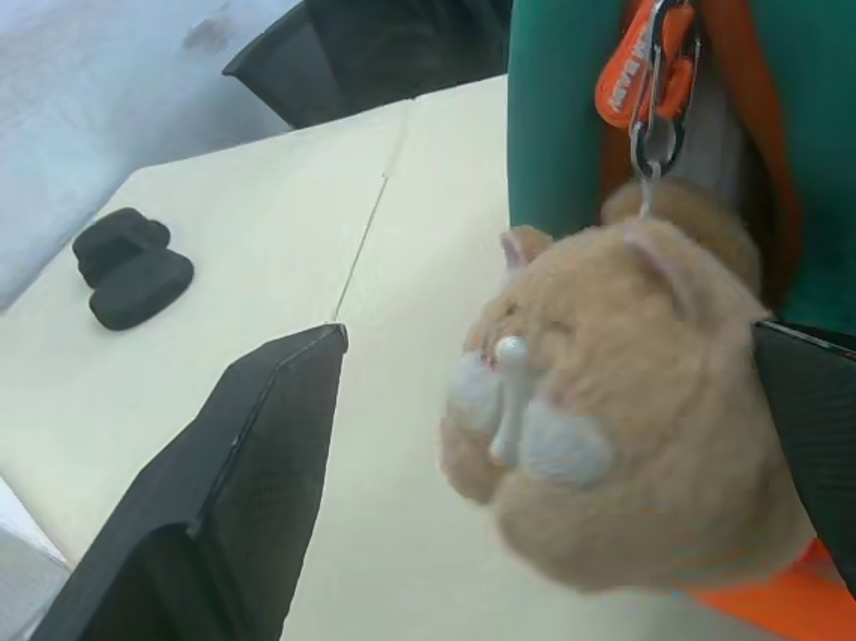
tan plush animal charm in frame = yes
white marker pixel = not in the image
